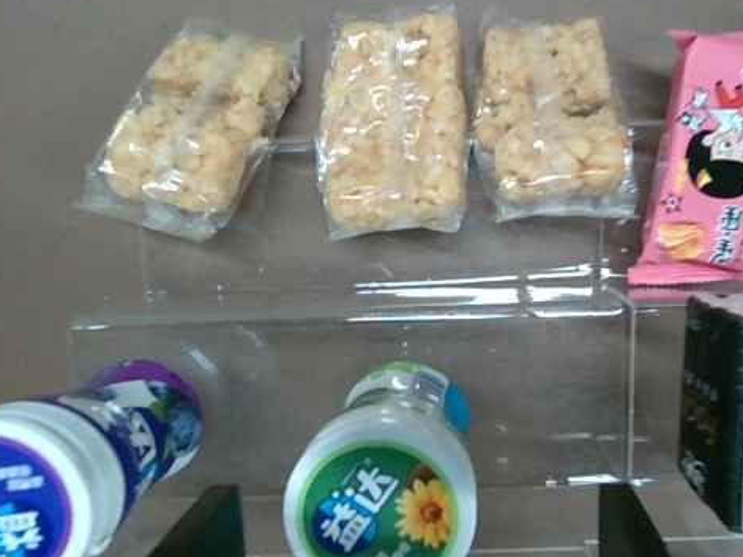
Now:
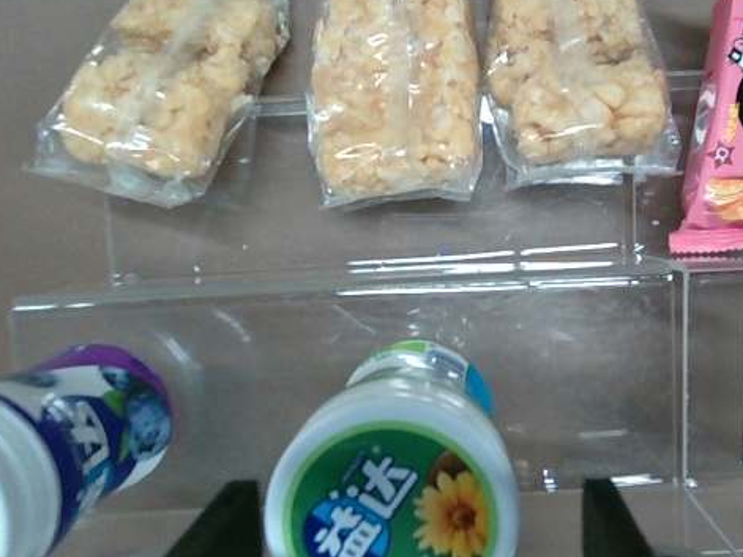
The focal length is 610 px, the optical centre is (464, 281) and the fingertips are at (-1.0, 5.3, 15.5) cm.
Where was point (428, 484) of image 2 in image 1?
[406, 488]
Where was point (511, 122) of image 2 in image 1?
[493, 168]
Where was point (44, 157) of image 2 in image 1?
[91, 193]
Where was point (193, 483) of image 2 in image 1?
[218, 475]
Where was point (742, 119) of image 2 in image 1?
[690, 172]
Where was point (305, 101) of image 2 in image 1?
[314, 143]
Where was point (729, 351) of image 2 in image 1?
[674, 370]
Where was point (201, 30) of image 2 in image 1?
[224, 82]
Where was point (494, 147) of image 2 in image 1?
[480, 185]
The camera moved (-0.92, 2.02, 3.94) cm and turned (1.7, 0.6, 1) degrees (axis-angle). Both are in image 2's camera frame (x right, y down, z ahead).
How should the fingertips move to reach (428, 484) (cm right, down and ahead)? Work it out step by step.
In image 1: (406, 488)
Lens distortion: small
Corrected for the turn = (406, 488) rotated by (-1.7, -0.6, -1) degrees = (403, 510)
Shift in y = 510 − 484 = 26 px
Pixels from centre = 510 − 281 = 229 px
Depth = (focal length × move down − pixels from centre × move ahead) ÷ shift = (610 × 2.02 − 229 × 3.94) ÷ 26 = (1232.2 − 902.26) ÷ 26 = 329.94 ÷ 26 = 12.7 cm
Right of the camera = (x − centre x) × depth ÷ focal length = (428 − 464) × 12.7 ÷ 610 = -0.7 cm
Down from the camera = (y − centre y) × depth ÷ focal length = (484 − 281) × 12.7 ÷ 610 = 4.2 cm
Offset = (right, down, depth) − fingertips = (-0.7, 4.2, 12.7) − (-1.0, 5.3, 15.5) = (0.3, -1.1, -2.8) cm
Would closing now pinch that exact spot? maybe
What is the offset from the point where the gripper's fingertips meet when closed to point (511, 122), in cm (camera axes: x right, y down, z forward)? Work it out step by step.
In image 1: (493, 168)
Lens distortion: small
Corrected for the turn = (493, 168) rotated by (-1.7, -0.6, -1) degrees = (485, 186)
Shift in y = 186 − 122 = 64 px
Pixels from centre = 186 − 281 = -95 px
Depth = (focal length × move down − pixels from centre × move ahead) ÷ shift = (610 × 2.02 − (-95) × 3.94) ÷ 64 = (1232.2 − (-374.3)) ÷ 64 = 1606.5 ÷ 64 = 25.1 cm
Right of the camera = (x − centre x) × depth ÷ focal length = (511 − 464) × 25.1 ÷ 610 = 1.9 cm
Down from the camera = (y − centre y) × depth ÷ focal length = (122 − 281) × 25.1 ÷ 610 = -6.5 cm
Offset = (right, down, depth) − fingertips = (1.9, -6.5, 25.1) − (-1.0, 5.3, 15.5) = (2.9, -11.8, 9.6) cm
Would closing now pinch that exact spot? no
